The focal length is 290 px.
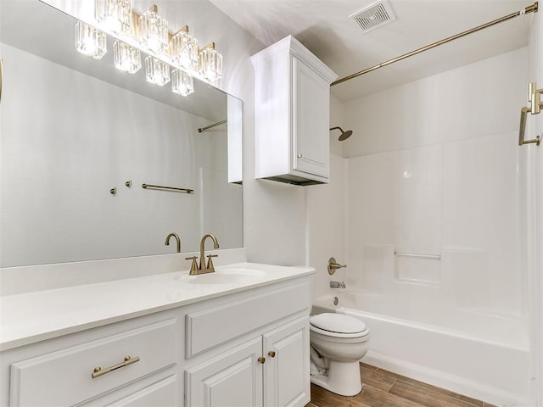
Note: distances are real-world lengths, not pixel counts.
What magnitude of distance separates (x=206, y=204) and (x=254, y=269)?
479 millimetres

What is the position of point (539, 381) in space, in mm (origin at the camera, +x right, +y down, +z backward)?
(1336, 887, -1428)

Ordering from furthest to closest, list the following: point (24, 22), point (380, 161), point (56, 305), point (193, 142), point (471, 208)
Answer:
point (380, 161), point (471, 208), point (193, 142), point (24, 22), point (56, 305)

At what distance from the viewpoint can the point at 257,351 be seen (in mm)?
1273

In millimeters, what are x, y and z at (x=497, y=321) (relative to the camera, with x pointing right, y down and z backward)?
(1757, 920, -2223)

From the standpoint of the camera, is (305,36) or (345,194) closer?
(305,36)

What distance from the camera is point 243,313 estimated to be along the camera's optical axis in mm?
1199

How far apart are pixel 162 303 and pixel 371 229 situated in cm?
251

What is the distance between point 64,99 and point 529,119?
2.81 meters

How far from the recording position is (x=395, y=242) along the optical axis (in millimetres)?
2844

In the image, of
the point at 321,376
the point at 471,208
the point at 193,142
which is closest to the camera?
the point at 193,142

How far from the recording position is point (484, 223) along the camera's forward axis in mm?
2385

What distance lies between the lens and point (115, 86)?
1.34 meters

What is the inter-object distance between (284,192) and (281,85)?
2.62 feet

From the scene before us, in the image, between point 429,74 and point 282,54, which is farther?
point 429,74

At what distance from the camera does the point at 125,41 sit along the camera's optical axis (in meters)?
1.37

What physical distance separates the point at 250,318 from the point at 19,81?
1.29m

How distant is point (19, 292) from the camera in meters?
1.02

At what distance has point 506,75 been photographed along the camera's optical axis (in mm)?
2316

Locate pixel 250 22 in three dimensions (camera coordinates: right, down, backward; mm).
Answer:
(-141, -1231, -1943)

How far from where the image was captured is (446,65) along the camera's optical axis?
2506 millimetres

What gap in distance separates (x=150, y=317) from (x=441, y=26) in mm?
2515
